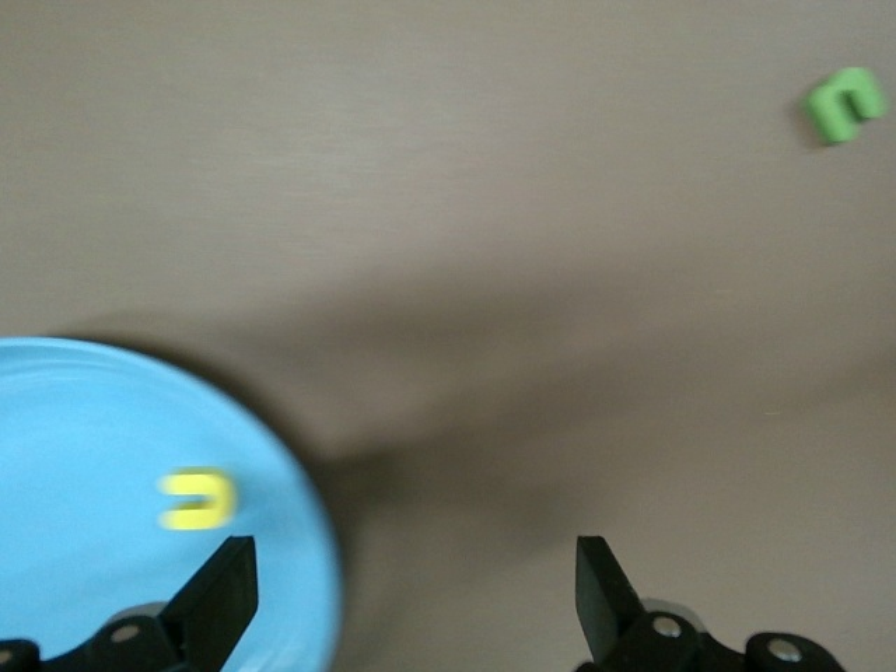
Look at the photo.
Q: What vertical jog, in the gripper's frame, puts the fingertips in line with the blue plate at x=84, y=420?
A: 2.9 cm up
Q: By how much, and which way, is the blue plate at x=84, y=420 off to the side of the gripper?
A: 12.8 cm to the left
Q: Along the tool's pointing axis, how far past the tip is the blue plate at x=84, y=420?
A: 4.1 cm
